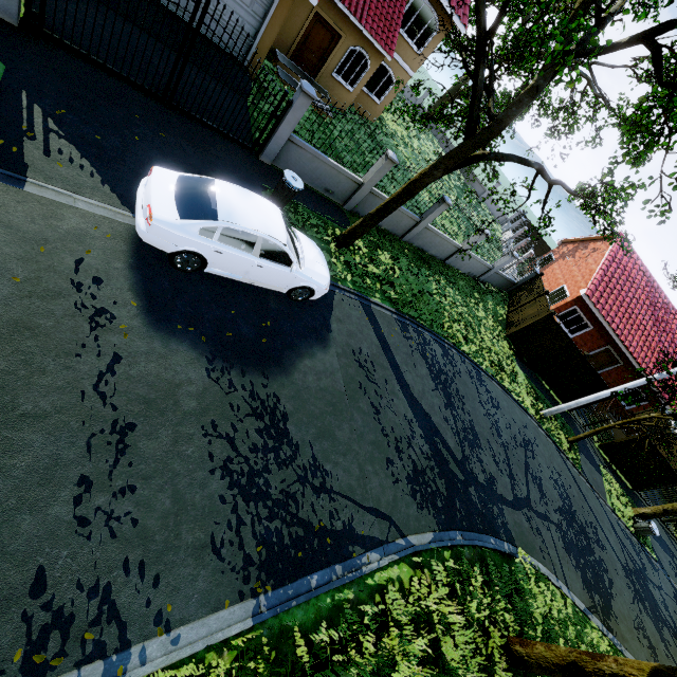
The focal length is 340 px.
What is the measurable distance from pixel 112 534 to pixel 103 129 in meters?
7.71

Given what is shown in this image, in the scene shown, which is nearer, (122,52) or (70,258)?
(70,258)

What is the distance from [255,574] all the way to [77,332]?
14.8 feet

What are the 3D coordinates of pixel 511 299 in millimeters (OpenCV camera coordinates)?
(10985, -2452, 21500)

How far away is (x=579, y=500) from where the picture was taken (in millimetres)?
14719

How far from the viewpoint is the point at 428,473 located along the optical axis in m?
8.89

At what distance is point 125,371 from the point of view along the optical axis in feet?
17.1

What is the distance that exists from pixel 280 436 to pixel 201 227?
4147 mm

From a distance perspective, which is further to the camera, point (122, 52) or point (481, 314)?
point (481, 314)

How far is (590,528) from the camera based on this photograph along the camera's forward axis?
14.1m

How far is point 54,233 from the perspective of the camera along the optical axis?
18.2ft

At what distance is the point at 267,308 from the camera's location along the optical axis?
311 inches

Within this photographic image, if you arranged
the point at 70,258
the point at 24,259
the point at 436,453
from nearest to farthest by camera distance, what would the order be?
the point at 24,259, the point at 70,258, the point at 436,453

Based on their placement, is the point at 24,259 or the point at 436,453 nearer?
the point at 24,259

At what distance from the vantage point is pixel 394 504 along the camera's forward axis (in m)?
7.58

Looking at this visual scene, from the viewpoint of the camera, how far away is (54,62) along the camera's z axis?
707 cm

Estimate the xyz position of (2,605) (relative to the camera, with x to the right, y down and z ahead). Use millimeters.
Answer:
(-3409, 2711, 3436)

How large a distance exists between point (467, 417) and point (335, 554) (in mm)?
7260

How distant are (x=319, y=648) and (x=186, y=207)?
7.71m

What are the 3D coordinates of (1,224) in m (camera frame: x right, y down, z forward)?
(-5.06, -1.71, 5.09)

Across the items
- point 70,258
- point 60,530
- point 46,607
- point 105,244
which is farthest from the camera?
point 105,244

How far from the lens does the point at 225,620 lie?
460 cm

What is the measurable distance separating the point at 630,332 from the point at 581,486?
1186 cm
